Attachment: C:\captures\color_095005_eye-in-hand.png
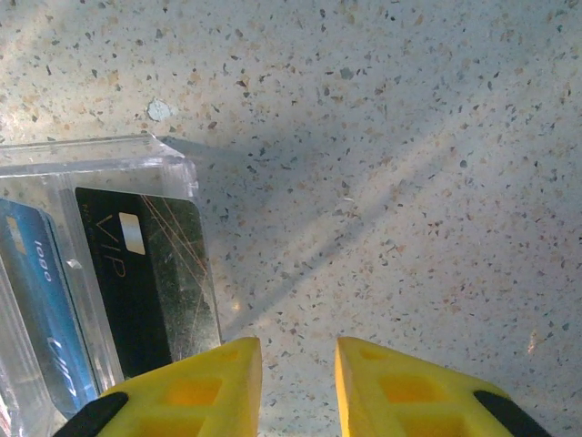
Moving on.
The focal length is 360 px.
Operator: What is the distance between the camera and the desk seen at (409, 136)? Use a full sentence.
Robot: The depth of the desk seen at (409, 136) is 5.7 inches.
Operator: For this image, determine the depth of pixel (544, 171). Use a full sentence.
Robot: The depth of pixel (544, 171) is 6.1 inches.
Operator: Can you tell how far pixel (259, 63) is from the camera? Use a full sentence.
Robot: The camera sees pixel (259, 63) at a depth of 5.1 inches.
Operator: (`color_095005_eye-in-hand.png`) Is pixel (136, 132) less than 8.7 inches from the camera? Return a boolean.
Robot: true
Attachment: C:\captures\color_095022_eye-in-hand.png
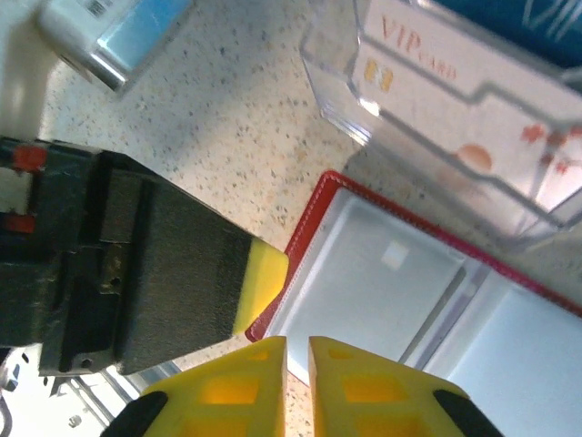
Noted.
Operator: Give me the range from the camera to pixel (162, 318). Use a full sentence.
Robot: Pixel (162, 318) lies at roughly 4.2 inches from the camera.
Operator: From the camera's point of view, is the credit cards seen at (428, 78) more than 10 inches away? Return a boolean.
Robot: false
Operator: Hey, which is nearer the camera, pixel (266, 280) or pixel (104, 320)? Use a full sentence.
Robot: For pixel (266, 280) versus pixel (104, 320), closer to the camera is pixel (104, 320).
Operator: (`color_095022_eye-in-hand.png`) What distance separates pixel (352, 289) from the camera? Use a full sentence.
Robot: The picture puts pixel (352, 289) at a depth of 6.4 inches.
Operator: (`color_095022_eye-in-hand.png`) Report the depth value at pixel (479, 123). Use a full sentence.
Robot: The camera depth at pixel (479, 123) is 4.5 inches.
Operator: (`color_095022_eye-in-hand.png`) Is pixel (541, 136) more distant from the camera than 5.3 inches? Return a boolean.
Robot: false
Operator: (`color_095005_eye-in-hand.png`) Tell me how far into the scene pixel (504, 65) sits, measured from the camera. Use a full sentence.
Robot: The distance between the lens and pixel (504, 65) is 5.5 inches.
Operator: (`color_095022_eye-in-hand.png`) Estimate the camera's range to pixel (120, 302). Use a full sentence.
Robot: Seen from the camera, pixel (120, 302) lies at a depth of 4.1 inches.
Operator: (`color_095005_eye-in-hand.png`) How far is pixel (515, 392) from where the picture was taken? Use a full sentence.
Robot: Seen from the camera, pixel (515, 392) lies at a depth of 7.6 inches.
